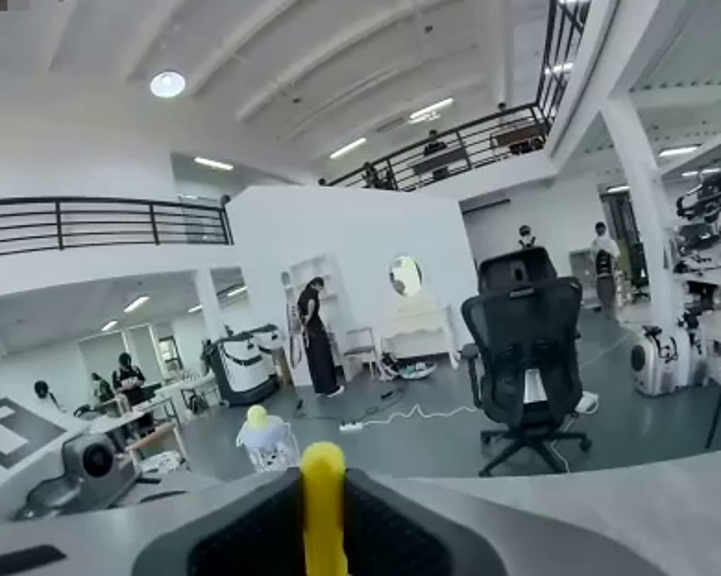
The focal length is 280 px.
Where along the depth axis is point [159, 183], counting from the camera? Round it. 417 centimetres
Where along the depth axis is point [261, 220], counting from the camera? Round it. 468 centimetres
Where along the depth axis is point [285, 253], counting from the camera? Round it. 452 centimetres
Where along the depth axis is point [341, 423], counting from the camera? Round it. 262 centimetres
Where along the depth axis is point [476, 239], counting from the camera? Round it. 546 centimetres
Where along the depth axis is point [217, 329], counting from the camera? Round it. 434 centimetres
